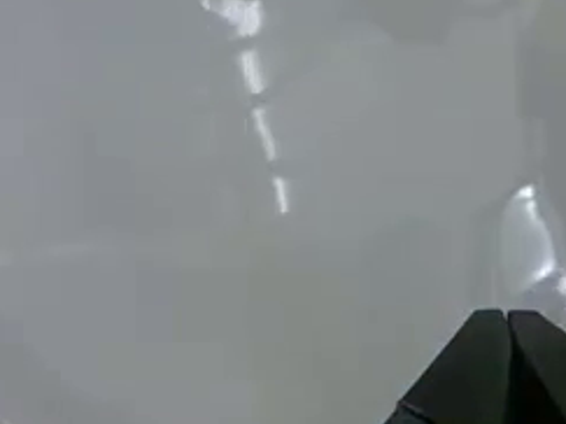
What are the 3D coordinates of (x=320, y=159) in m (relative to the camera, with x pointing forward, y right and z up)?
(0.138, 0.007, 0.009)

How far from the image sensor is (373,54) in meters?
0.138

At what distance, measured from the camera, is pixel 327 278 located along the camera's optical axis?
13.2 cm

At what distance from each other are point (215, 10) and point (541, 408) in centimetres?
10.4

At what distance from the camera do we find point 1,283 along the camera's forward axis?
15.5cm

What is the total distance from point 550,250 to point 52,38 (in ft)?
0.357

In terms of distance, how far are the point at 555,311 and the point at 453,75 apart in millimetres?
46

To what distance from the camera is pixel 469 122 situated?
129mm

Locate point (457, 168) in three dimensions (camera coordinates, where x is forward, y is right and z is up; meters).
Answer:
(0.128, 0.030, 0.007)

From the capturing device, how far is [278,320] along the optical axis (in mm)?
133

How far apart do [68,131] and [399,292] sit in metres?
0.074

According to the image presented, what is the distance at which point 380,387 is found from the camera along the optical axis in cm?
12.2

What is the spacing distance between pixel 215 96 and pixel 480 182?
0.054 metres

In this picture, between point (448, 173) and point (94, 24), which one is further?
point (94, 24)

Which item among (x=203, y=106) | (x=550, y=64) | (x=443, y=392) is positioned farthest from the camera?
(x=203, y=106)

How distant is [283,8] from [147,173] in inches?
1.59

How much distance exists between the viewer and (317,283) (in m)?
0.133

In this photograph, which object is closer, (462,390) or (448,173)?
(462,390)

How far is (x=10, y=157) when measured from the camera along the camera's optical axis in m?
0.161

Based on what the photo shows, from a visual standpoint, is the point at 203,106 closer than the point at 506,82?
No

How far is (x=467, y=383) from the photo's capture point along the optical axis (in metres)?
0.077

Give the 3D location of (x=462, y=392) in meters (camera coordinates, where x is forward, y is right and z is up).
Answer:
(0.075, 0.018, -0.018)

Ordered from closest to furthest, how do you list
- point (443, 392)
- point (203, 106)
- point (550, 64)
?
1. point (443, 392)
2. point (550, 64)
3. point (203, 106)
